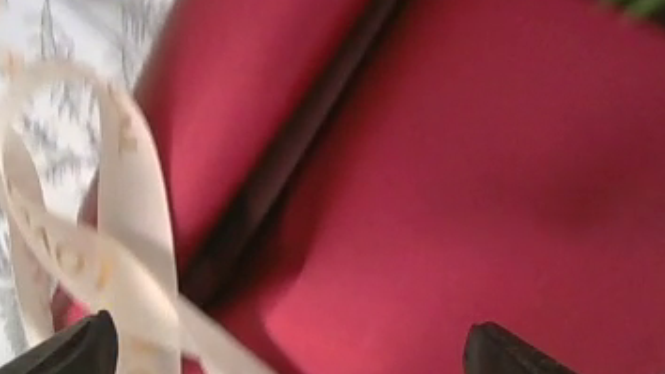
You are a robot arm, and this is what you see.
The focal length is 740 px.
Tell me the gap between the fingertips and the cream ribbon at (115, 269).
roughly 0.075 metres
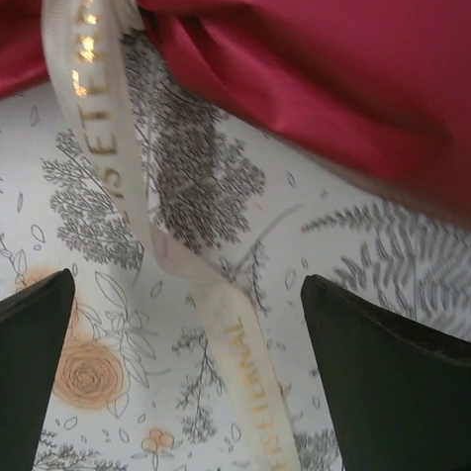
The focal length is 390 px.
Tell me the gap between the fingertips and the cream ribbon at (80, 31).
roughly 0.091 metres
